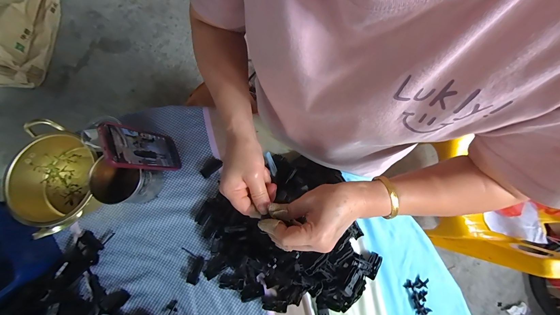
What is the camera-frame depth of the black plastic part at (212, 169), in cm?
50.3
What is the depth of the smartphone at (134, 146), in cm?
43.7
